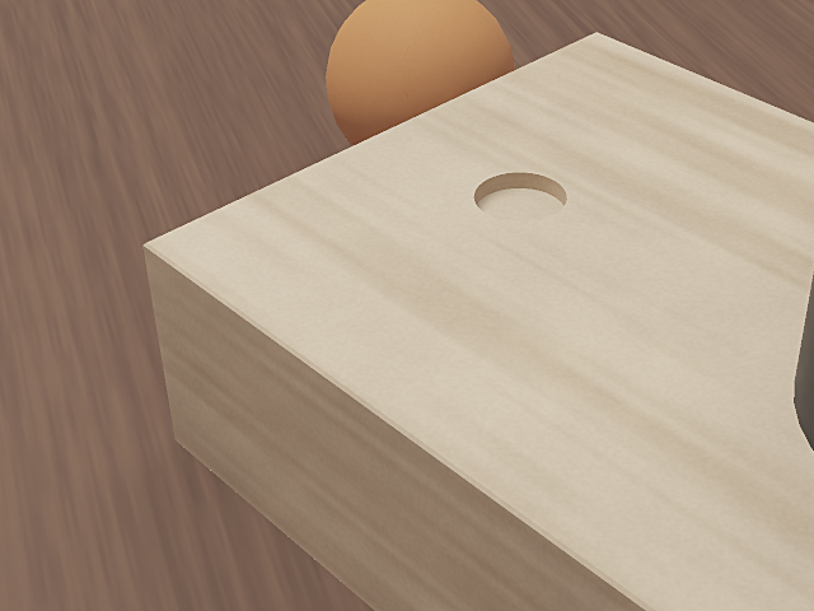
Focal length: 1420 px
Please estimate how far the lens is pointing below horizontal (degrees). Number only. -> 37
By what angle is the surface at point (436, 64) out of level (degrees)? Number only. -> 52
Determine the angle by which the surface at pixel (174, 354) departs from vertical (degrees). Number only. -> 0
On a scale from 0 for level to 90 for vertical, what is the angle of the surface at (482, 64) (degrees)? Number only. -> 63
